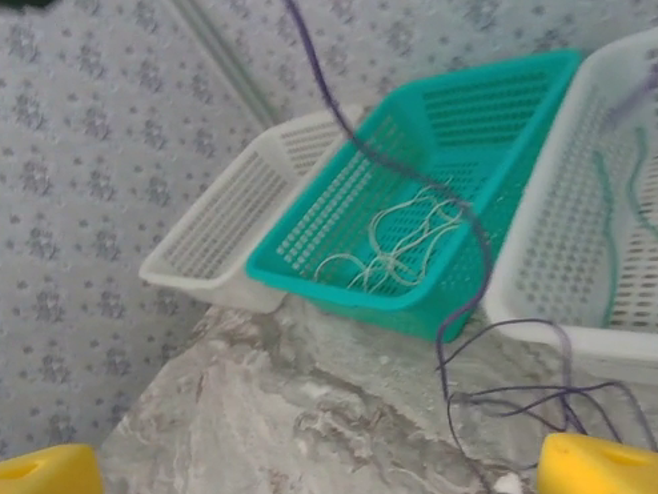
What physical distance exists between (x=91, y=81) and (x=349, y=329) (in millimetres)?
507

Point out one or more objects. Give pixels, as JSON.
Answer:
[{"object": "green cable", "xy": [613, 264]}]

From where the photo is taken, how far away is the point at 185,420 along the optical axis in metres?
0.62

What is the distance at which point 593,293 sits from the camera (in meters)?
0.42

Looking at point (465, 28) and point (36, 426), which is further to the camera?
point (36, 426)

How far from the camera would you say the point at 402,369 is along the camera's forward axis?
1.630 feet

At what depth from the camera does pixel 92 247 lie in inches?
28.92

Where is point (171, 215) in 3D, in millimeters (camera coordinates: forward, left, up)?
(818, 250, 50)

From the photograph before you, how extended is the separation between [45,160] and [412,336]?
0.54 m

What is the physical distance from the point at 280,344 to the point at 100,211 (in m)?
0.34

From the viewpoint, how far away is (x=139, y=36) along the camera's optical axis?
776mm

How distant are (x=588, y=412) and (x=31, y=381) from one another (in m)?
0.67

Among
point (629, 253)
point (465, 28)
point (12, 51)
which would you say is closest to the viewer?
point (629, 253)

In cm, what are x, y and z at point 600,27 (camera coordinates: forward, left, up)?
(53.6, -27.2, 22.1)

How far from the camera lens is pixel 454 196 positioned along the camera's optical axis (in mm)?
642

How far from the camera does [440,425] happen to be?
43.1 cm

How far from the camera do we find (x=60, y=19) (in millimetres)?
700

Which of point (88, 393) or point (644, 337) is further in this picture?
point (88, 393)
